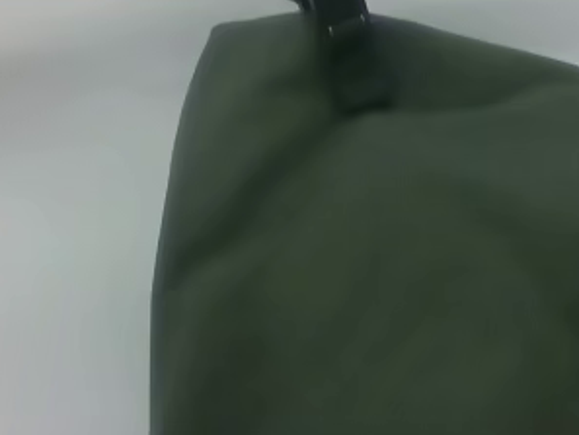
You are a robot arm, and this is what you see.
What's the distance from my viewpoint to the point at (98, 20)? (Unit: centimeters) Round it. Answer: Roughly 67 centimeters.
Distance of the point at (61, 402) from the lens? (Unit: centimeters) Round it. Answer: About 38 centimeters.
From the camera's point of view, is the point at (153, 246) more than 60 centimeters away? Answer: No.
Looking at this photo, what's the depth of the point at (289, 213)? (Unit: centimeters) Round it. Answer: Approximately 42 centimeters.
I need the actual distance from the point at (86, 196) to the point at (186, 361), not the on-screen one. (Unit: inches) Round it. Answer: It's about 7 inches.
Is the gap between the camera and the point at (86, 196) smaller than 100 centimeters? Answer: Yes.
